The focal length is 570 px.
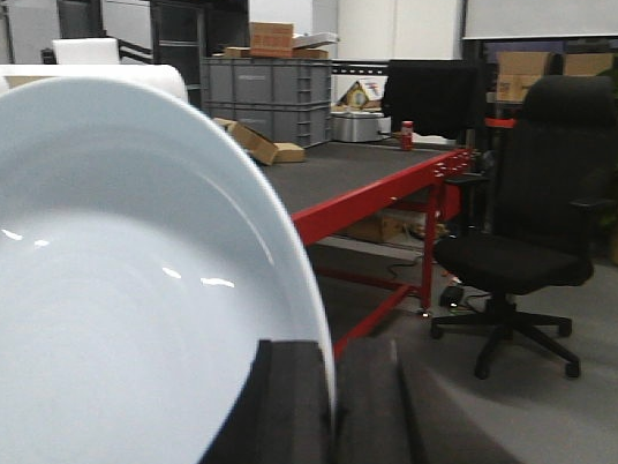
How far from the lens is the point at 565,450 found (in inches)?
68.76

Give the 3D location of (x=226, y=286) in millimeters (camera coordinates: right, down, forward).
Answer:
(-23, 16, 163)

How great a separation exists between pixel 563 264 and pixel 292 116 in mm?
1367

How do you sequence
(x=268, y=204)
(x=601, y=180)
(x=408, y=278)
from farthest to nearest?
(x=408, y=278) → (x=601, y=180) → (x=268, y=204)

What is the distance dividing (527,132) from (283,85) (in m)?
1.113

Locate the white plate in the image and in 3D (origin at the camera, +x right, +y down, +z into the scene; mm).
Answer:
(108,299), at (-59, 20, 173)

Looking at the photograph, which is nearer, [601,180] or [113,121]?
[113,121]

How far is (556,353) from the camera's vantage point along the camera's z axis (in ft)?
7.093

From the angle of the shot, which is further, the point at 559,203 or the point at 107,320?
the point at 559,203

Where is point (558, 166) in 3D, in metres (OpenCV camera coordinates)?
(0.992, -0.260, 2.253)

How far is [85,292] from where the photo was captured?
0.176 meters

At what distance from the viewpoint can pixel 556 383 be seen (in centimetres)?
210.1

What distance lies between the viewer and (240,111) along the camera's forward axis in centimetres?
281.5

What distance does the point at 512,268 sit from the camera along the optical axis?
2.035 metres

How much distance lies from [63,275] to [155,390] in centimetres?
4.8

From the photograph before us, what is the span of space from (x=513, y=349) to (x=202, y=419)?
2401 mm

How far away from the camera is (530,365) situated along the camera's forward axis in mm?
2231

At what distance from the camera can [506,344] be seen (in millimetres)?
2387
